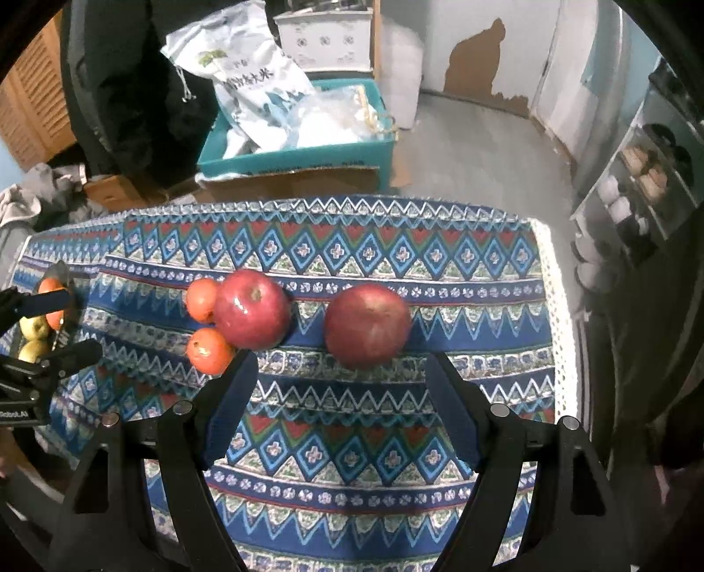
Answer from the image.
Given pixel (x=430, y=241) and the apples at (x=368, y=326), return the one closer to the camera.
the apples at (x=368, y=326)
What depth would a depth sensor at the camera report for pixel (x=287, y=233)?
0.289 m
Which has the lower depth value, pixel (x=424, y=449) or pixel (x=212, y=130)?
pixel (x=424, y=449)
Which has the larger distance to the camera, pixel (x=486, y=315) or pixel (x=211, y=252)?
pixel (x=211, y=252)
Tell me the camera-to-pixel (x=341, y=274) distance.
0.281 m
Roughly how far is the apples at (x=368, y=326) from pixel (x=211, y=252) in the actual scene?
0.209 m
